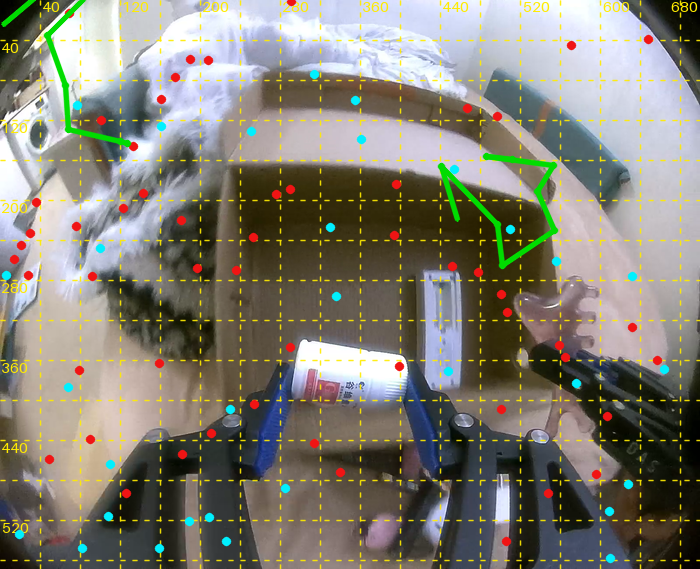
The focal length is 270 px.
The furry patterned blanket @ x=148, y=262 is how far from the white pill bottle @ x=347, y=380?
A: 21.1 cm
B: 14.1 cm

A

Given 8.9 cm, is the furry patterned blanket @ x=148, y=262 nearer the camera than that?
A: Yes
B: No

B

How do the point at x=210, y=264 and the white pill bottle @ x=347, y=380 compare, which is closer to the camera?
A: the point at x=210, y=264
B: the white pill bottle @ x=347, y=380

B

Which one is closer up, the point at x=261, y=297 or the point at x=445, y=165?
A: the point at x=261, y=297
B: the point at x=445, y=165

B

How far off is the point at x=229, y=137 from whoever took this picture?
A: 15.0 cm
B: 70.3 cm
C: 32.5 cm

A

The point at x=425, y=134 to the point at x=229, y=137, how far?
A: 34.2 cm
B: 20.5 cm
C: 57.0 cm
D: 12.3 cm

B

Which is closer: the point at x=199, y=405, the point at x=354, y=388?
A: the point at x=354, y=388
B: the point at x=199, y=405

A

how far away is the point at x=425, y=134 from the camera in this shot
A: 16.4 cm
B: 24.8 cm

B

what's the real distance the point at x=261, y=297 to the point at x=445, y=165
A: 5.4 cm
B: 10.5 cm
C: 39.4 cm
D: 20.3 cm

D

